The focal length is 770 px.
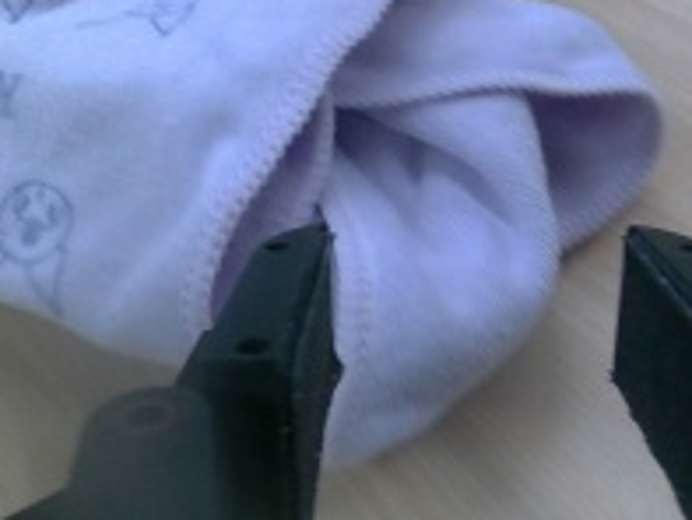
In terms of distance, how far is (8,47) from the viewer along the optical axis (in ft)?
0.536

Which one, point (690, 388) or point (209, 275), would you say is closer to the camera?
point (690, 388)

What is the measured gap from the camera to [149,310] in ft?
0.416

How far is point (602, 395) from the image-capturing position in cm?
16.6

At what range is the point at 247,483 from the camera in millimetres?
77

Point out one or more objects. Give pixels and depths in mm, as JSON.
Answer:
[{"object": "cloth", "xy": [103, 82], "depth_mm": 149}]

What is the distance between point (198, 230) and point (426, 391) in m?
0.057

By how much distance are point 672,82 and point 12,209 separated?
17.7 cm

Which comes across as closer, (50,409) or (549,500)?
(549,500)

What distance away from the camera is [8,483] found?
19.1cm

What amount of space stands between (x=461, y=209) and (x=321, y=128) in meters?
0.034

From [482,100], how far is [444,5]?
24 millimetres

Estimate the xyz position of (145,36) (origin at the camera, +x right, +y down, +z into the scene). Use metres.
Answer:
(-0.039, -0.044, 0.154)

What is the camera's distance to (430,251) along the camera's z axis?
151 millimetres

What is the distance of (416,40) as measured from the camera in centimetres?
15.7

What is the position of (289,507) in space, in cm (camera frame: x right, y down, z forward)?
(-0.5, 2.5, 7.8)

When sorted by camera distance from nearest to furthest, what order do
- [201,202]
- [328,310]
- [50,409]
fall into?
[328,310] → [201,202] → [50,409]

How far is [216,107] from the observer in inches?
5.47
